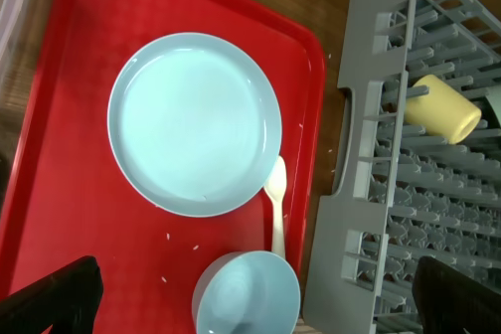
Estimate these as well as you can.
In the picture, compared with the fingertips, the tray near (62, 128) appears higher.
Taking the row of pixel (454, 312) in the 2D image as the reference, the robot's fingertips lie above it.
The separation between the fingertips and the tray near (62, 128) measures 0.26 m.
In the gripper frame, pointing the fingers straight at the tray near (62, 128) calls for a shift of 0.17 m to the left and 0.03 m down.
